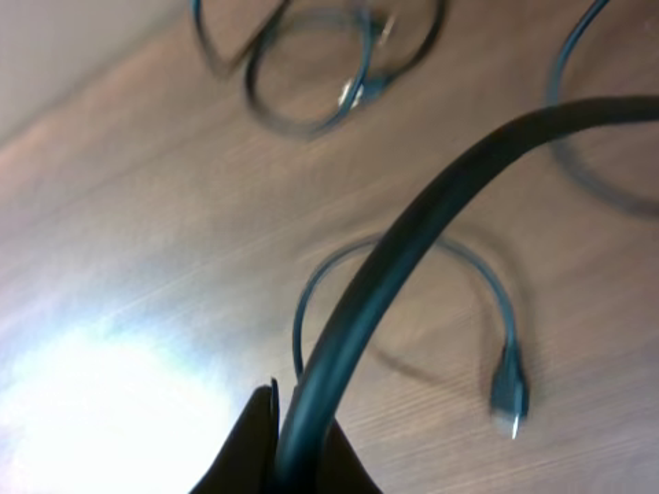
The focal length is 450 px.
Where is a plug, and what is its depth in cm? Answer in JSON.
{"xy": [508, 398], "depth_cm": 27.1}
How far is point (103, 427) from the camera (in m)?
0.359
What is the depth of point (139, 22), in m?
0.386
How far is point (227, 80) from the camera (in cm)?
37.1
